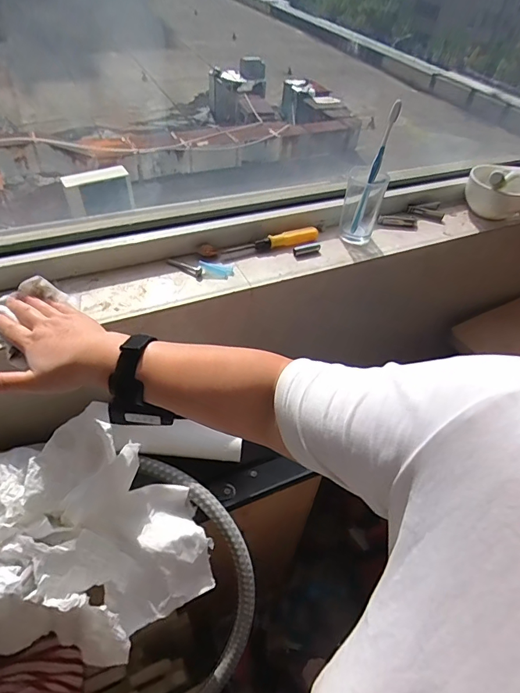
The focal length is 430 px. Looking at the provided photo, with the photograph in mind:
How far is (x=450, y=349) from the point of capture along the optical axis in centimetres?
87.3

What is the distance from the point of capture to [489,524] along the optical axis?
192 mm

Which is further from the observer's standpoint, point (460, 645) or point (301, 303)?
point (301, 303)

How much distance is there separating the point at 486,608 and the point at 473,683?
29 millimetres

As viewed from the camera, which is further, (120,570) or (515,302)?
(515,302)

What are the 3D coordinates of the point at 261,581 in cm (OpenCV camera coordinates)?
(0.4, 59.6, 108.1)

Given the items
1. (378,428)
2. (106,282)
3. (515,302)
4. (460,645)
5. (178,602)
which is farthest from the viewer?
(515,302)

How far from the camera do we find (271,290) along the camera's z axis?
0.595m

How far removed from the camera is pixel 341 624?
107.5 cm

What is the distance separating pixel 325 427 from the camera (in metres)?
0.305

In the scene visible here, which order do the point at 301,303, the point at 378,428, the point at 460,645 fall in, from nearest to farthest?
the point at 460,645 < the point at 378,428 < the point at 301,303

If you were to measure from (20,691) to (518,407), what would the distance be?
69.8 cm

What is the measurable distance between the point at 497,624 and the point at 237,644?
46.6 cm

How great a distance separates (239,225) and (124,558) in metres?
0.459

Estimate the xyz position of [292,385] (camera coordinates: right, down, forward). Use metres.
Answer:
(0.027, 0.032, 0.350)

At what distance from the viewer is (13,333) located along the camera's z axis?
46.2 cm

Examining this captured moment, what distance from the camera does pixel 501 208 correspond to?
0.720 m

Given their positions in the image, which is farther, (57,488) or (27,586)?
(57,488)

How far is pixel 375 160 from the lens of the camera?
24.25 inches

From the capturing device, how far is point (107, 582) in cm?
44.7

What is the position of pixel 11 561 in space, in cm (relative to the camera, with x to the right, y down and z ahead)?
(-24.5, 21.3, 42.0)

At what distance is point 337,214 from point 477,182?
248mm

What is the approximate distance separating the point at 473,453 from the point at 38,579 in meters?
0.412
